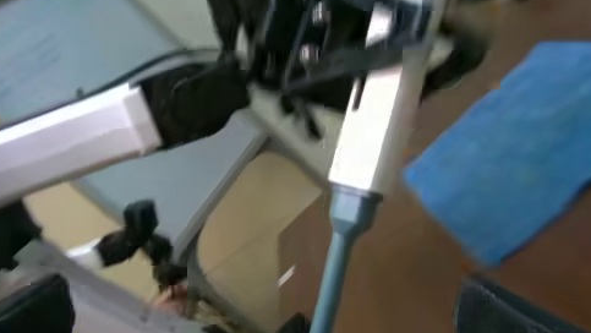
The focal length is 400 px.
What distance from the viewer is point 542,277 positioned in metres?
0.39

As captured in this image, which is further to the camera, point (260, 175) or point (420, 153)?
point (260, 175)

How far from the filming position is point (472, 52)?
0.540ft

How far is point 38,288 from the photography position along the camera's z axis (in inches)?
3.26

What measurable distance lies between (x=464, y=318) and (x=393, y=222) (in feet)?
1.82

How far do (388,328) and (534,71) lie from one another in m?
0.44

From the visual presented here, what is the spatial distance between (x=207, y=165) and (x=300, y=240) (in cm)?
71.3

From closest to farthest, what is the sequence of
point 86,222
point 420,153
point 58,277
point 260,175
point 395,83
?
point 58,277 < point 395,83 < point 420,153 < point 86,222 < point 260,175

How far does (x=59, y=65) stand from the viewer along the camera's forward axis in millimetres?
1239

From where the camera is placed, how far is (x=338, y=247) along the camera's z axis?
17.8cm

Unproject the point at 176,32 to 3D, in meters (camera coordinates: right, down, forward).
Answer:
(-0.453, -0.511, 1.483)

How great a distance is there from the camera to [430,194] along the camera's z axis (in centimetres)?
61.7

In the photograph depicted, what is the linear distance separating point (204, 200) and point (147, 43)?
597 millimetres

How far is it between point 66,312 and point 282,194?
1.56 metres

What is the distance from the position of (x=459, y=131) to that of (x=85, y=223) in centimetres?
128.9

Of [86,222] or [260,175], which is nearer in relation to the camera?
[86,222]

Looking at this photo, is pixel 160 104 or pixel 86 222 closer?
pixel 160 104

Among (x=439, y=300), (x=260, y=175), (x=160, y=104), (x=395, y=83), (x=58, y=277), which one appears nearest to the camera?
(x=58, y=277)

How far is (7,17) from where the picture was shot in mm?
1189

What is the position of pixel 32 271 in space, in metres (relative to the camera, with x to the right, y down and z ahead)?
(-0.232, 0.093, 0.337)

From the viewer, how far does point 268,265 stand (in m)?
1.61

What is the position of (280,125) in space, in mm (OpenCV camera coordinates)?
(-65, -174, 1695)

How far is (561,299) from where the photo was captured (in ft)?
1.18
